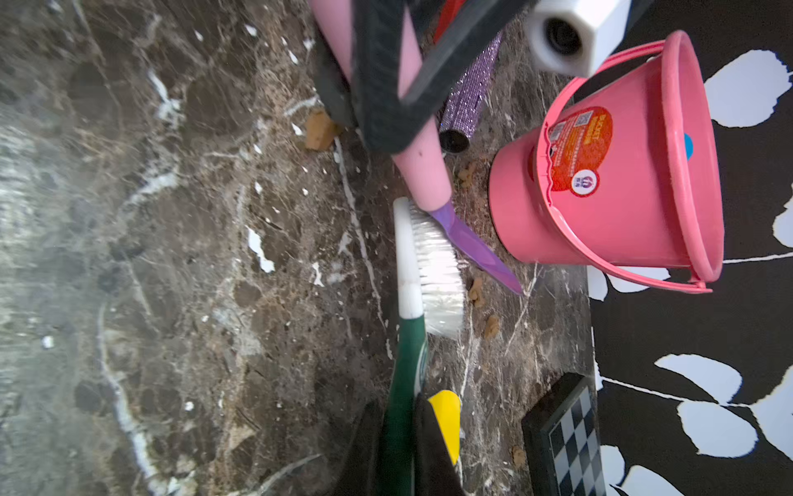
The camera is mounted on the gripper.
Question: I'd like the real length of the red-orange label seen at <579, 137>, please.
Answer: about 79 mm

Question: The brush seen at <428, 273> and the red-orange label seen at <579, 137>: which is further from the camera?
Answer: the red-orange label

